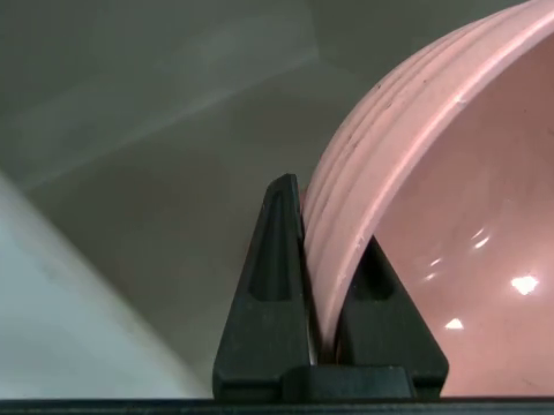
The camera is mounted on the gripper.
Query: am i right that the spot at pixel column 203, row 261 is further from camera than the spot at pixel column 461, row 238
Yes or no?
Result: yes
Query: The spot at pixel column 209, row 278 is it farther from camera than the spot at pixel column 537, row 329? Yes or no?
Result: yes
Query: Guess how far the spot at pixel column 516, row 217 is from the lens. I need it in meters. Digits only.
Result: 0.150
Query: In terms of distance to the camera, which is greater: the spot at pixel column 439, row 246 or the spot at pixel column 171, row 323?
Result: spot at pixel column 171, row 323
Query: Taking depth into account, what's the distance between the spot at pixel column 461, row 238 and the spot at pixel column 209, row 278? I need it in meters. Digits only.
Result: 0.255
